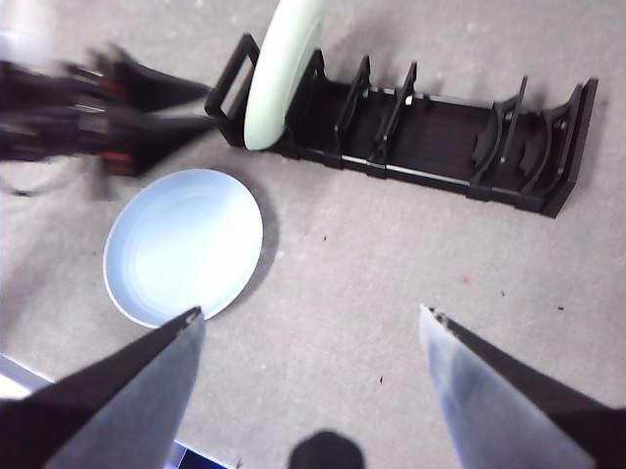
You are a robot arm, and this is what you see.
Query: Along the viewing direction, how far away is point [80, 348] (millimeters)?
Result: That's 528mm.
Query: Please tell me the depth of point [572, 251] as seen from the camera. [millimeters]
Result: 441mm from the camera.
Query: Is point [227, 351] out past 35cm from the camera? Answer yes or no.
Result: yes
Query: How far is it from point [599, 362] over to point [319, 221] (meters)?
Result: Straight line: 0.309m.
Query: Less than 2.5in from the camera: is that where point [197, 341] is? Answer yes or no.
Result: no
